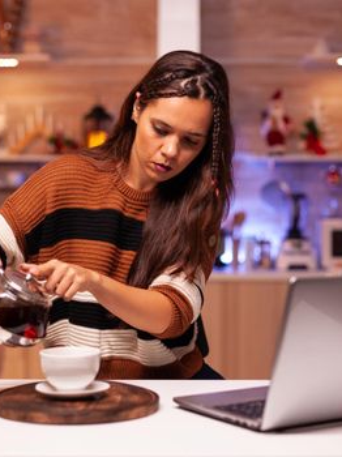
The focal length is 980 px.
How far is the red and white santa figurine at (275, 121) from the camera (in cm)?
567.6
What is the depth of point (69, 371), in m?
1.770
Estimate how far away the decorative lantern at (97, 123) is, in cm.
565.6
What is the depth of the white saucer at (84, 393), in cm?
180.2
